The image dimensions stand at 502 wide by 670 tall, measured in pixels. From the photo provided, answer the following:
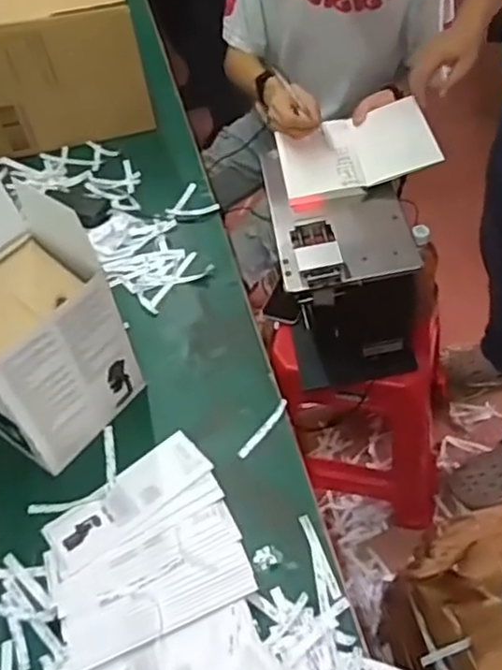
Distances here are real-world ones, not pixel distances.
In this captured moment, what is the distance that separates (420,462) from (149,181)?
0.76 meters

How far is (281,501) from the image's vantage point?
77.7 cm

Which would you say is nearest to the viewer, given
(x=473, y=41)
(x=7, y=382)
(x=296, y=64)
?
(x=7, y=382)

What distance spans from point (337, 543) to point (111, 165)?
3.098ft

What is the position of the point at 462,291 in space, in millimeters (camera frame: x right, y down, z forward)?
(547, -112, 1635)

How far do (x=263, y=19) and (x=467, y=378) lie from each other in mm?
1047

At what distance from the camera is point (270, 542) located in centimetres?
75.3

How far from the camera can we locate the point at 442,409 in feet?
5.33

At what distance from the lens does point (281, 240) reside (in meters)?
1.03

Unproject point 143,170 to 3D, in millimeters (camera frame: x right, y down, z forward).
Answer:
(-189, -297, 1187)

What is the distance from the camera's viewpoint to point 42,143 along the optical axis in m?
1.23

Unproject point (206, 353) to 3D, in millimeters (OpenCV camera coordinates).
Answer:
(-58, 22, 921)

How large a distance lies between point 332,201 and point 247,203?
0.45m

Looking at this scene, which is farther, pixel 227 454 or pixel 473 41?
pixel 473 41

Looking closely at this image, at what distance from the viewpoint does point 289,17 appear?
1.22 m

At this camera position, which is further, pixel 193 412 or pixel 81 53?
pixel 81 53

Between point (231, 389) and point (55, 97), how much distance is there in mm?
657

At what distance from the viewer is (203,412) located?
2.850ft

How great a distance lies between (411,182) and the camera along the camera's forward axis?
5.153 ft

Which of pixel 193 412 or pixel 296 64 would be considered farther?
pixel 296 64

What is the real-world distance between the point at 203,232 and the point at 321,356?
317mm

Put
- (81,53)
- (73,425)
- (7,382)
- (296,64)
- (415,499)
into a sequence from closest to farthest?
(7,382)
(73,425)
(81,53)
(296,64)
(415,499)

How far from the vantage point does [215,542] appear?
2.408ft
